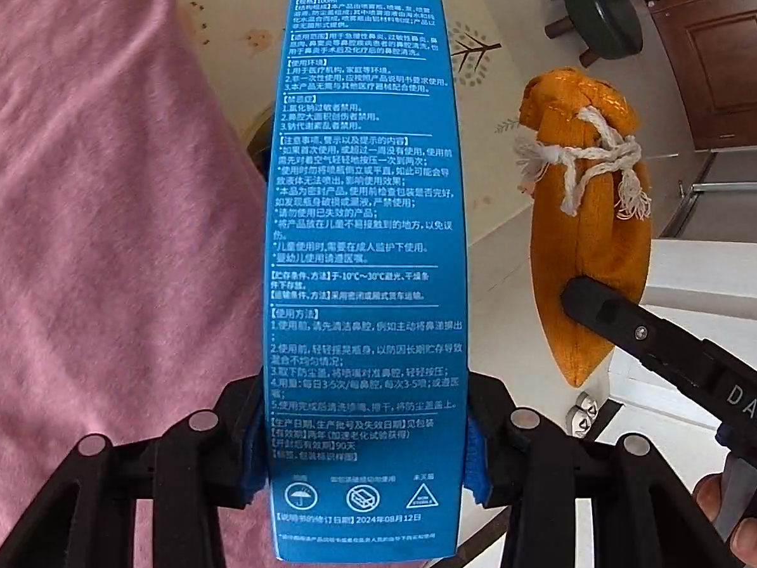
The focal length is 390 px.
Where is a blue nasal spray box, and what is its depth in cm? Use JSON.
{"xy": [367, 248], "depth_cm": 8.5}
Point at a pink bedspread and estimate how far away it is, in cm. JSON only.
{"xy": [61, 200], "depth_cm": 15.0}
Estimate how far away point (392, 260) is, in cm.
8.5
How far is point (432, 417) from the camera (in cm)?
8.0
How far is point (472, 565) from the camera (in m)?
0.920
